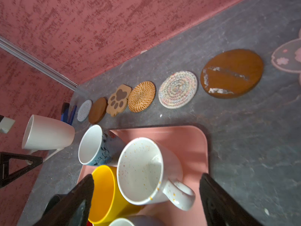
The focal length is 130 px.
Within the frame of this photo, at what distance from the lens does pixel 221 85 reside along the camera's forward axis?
266 millimetres

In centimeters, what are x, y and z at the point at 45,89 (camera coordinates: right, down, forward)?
(-61.5, -12.9, 71.0)

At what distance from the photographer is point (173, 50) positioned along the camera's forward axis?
413mm

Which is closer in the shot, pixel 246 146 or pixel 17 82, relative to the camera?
pixel 246 146

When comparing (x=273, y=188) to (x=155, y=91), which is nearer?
(x=273, y=188)

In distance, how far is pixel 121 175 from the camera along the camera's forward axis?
0.214m

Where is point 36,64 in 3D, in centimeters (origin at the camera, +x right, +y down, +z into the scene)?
(-63.7, -25.2, 66.7)

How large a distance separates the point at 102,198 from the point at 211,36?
0.445 metres

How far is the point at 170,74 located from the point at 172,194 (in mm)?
294

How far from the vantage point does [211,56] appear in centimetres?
32.2

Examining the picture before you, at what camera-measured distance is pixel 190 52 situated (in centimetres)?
36.7

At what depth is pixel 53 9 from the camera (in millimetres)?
427

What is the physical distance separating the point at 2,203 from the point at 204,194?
0.875 meters

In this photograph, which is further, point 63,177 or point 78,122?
point 78,122

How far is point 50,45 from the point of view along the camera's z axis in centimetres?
57.1

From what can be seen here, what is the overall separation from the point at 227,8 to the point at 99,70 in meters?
0.600

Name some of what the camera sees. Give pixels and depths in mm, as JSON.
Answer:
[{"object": "plain white ceramic mug", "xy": [48, 133], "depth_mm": 311}, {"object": "brown disc coaster", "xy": [98, 111], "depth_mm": 502}, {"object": "salmon-pink tray", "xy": [181, 134], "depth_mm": 281}, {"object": "speckled white mug", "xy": [142, 170], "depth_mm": 264}]

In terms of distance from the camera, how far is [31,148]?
0.976 feet
